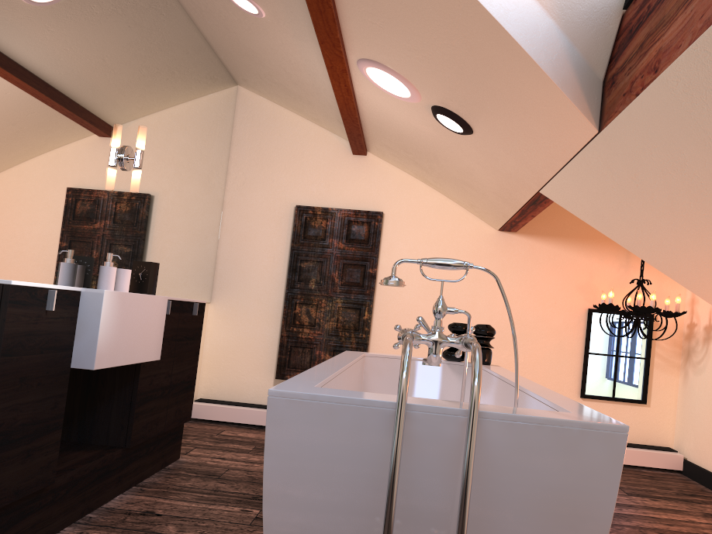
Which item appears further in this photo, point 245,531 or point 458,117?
point 458,117

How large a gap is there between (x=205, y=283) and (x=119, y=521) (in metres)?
2.52

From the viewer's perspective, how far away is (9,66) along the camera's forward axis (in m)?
2.38

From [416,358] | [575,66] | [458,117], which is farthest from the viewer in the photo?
[416,358]

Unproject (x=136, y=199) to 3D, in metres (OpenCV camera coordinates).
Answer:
(-1.14, -0.35, 3.54)

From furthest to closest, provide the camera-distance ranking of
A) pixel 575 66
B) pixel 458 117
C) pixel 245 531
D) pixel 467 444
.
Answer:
pixel 458 117 → pixel 245 531 → pixel 575 66 → pixel 467 444

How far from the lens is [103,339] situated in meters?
2.30

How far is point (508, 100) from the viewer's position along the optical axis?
269cm

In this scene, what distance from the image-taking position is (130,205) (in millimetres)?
3484

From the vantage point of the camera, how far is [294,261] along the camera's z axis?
197 inches

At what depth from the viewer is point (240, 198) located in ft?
16.9

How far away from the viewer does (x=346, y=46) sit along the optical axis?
3.20 metres

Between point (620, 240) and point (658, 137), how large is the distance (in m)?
0.84

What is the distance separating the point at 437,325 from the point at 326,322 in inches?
125

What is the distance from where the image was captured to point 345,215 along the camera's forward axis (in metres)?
5.02

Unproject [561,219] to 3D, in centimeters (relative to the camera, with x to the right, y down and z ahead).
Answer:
(147, -34, 497)

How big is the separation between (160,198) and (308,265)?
141 cm

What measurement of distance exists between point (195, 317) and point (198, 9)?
1.75 metres

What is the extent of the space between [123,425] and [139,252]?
1101 millimetres

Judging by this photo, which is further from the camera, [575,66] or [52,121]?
[52,121]

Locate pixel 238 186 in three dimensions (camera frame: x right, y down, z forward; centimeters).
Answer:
(-88, -61, 517)

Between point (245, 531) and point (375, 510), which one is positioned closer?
point (375, 510)

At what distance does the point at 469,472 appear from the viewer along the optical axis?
1.48 m
